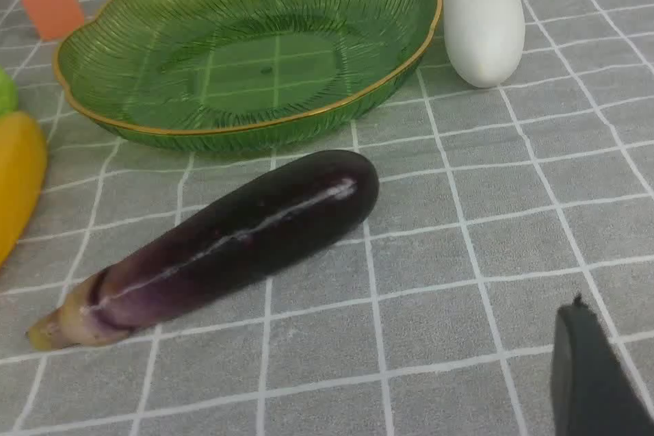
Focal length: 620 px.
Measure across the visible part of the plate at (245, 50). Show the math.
True span ≈ 23.6 cm
Opposite edges: (66, 93), (441, 7)
Span in the image = √((441 - 66)² + (93 - 7)²) = 385 px
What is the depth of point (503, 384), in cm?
24.4
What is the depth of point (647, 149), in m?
0.343
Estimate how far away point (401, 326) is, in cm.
26.8
